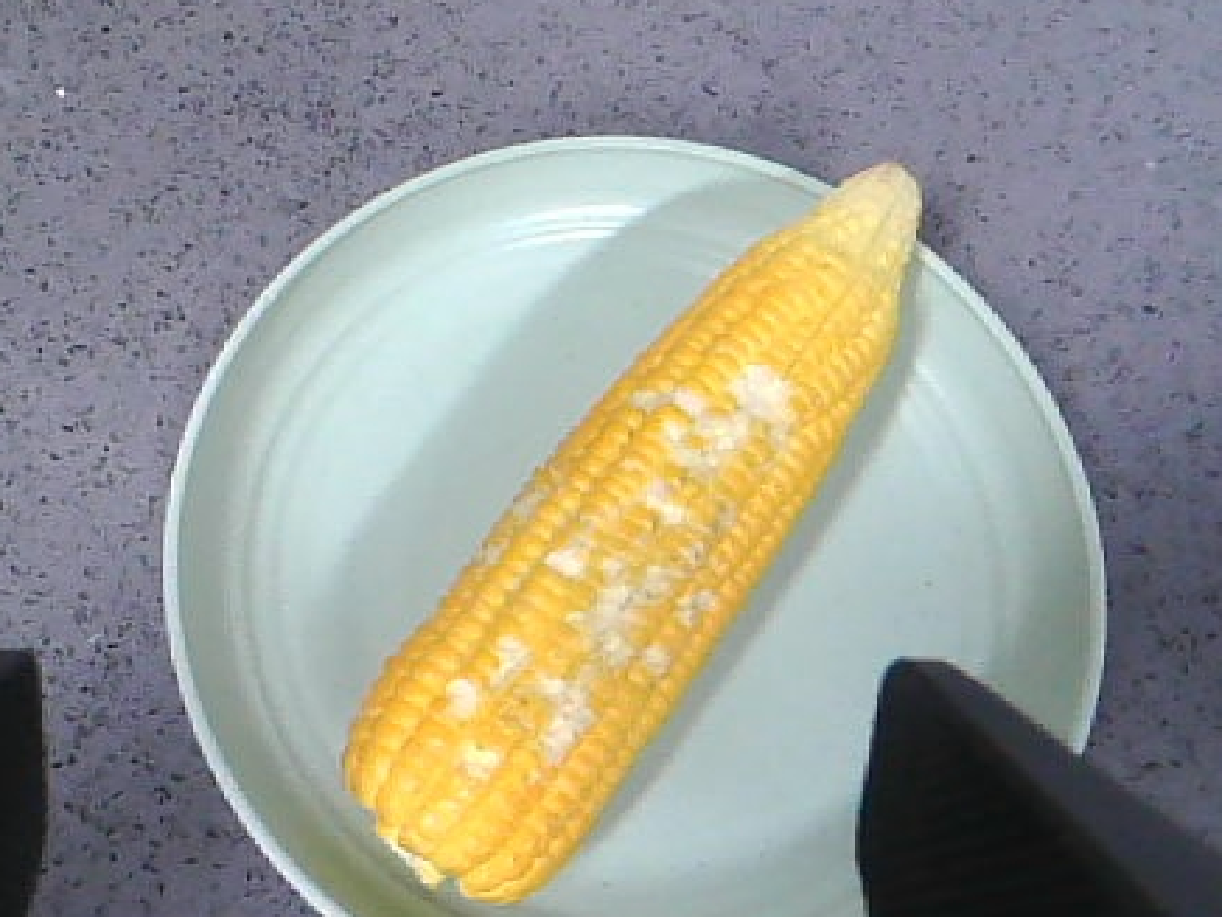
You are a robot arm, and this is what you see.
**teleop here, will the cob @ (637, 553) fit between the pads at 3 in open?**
yes

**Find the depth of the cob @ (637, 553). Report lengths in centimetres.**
That's 26 cm.

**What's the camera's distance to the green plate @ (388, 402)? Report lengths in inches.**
About 12 in.

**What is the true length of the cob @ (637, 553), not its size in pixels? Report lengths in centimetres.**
My estimate is 18 cm.

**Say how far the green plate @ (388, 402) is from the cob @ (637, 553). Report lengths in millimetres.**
Close to 83 mm.

